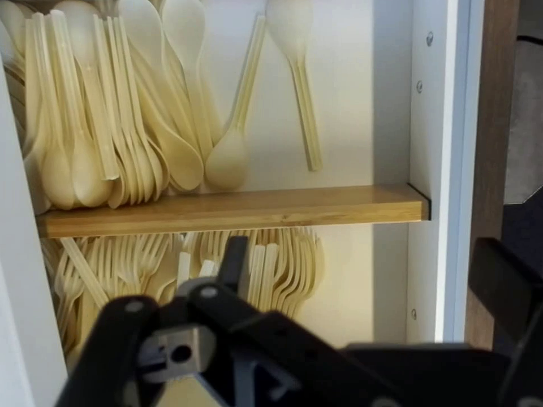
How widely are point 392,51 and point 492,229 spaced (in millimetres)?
159

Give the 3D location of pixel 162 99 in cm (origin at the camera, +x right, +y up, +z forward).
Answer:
(-8.9, 8.6, 34.4)

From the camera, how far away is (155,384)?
11.2 centimetres

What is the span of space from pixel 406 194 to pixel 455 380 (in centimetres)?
25.2

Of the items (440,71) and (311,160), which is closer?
(440,71)

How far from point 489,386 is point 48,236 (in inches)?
12.96

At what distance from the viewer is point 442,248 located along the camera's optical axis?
27.7 cm

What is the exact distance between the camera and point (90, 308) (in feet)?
1.26

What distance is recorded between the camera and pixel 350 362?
0.08 meters

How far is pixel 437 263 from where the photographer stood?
0.28 metres

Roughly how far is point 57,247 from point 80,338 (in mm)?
94

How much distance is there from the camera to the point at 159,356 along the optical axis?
111mm

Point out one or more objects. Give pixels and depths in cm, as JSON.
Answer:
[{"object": "wooden divider", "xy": [306, 208], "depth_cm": 31.5}]

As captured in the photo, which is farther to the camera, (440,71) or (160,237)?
(160,237)

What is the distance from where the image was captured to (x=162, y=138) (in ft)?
1.14

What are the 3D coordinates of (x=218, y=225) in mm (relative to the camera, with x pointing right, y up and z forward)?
(-41, -17, 319)

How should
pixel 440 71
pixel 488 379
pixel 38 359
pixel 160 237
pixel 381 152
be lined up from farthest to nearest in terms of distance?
pixel 160 237 > pixel 381 152 > pixel 38 359 > pixel 440 71 > pixel 488 379

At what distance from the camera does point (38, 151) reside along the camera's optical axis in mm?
326
